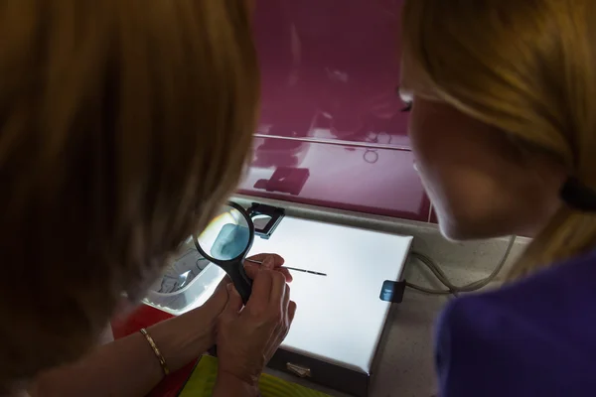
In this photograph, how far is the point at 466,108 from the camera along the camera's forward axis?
456 millimetres

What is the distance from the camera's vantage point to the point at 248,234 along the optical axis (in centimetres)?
81

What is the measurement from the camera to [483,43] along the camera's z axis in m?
0.43

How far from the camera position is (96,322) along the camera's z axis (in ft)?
1.29

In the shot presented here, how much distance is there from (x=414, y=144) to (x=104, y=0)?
15.4 inches

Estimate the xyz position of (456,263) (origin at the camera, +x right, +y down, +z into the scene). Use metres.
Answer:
(0.31, 0.13, 0.96)

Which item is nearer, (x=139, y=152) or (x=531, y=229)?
(x=139, y=152)

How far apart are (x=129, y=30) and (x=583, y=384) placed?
373 mm

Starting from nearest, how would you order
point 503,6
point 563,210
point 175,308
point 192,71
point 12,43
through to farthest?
point 12,43, point 192,71, point 503,6, point 563,210, point 175,308

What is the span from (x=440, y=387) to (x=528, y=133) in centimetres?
24

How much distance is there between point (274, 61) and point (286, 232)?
0.35 metres

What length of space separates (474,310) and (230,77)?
0.85ft

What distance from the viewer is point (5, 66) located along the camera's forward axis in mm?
243

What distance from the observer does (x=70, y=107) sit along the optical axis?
0.85 feet

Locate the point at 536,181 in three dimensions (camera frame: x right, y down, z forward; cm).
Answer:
(24, -2, 49)

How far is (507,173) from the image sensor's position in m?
0.49

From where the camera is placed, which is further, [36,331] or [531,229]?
[531,229]

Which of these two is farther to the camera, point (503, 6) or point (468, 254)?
point (468, 254)

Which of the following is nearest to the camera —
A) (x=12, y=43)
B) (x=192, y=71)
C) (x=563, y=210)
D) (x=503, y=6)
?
(x=12, y=43)

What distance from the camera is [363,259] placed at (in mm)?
919

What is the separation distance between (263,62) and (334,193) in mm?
311

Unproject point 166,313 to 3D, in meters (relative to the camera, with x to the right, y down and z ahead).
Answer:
(-0.23, 0.20, 0.87)

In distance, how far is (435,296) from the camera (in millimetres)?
903
